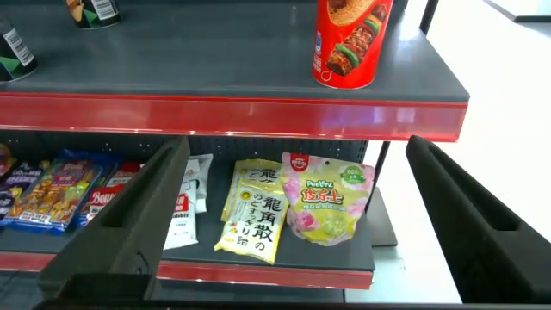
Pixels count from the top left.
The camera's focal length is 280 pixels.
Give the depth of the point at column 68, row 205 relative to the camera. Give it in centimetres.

The point at column 68, row 205 is at a depth of 67.3 centimetres.

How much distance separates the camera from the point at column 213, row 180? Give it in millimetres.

From where the picture was taken, the point at column 213, row 180 is about 755 millimetres away.

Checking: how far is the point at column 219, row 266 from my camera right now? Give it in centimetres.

In camera coordinates, the point at column 219, row 266 has a depth of 60.1 centimetres.

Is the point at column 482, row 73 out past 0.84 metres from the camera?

yes

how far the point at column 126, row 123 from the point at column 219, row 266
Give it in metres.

The Euclidean distance from the point at column 126, row 123 to the point at column 219, row 266 measures 0.411 metres.

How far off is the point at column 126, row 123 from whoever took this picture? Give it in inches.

The depth of the point at column 126, row 123 is 11.6 inches.

